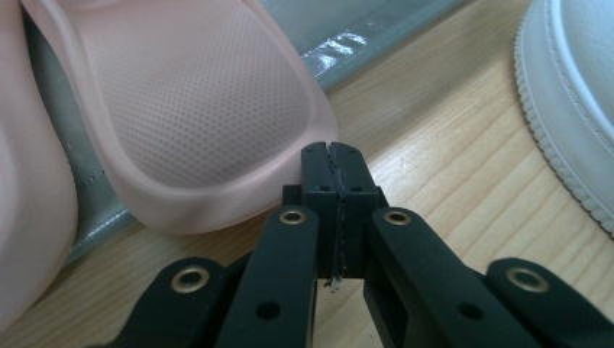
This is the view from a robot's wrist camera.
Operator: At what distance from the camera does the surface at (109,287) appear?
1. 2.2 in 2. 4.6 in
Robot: 2
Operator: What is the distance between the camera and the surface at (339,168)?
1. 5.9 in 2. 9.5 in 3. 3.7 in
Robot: 3
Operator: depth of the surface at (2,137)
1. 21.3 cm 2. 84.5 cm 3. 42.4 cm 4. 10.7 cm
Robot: 4
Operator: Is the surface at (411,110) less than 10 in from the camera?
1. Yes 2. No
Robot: 1
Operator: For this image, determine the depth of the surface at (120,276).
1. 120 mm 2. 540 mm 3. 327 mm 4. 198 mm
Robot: 1
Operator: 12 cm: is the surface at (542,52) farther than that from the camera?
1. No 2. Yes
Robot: 2
